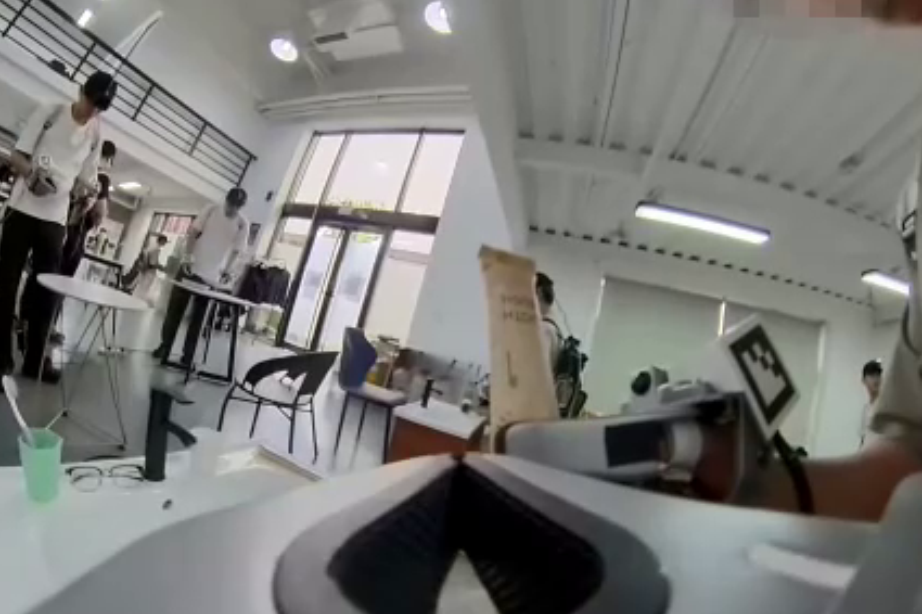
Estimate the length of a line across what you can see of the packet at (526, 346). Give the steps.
Real size ≈ 3.6 cm
Edges: (489, 348), (548, 346)
Apparent size = sqrt((548 - 489)^2 + (348 - 346)^2) = 59 px
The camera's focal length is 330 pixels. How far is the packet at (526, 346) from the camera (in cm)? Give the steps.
Distance = focal length * real size / apparent size = 330 * 3.6 / 59 = 20.1 cm
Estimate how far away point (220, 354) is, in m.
2.827
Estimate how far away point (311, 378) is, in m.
1.572
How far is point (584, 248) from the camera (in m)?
3.892
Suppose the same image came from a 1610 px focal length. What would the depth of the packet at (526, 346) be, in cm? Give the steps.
Distance = focal length * real size / apparent size = 1610 * 3.6 / 59 = 98.2 cm
